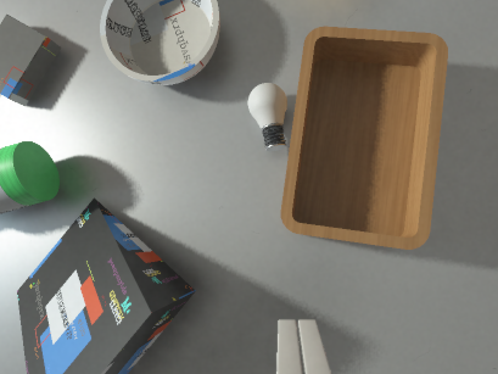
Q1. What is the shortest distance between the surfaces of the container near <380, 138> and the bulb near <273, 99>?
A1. approximately 0.4 centimetres

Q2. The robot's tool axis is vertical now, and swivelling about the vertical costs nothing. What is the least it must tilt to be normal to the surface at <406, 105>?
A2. approximately 0°

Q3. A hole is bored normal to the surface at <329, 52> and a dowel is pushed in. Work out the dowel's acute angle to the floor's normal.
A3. approximately 90°

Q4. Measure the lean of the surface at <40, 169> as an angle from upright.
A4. approximately 0°

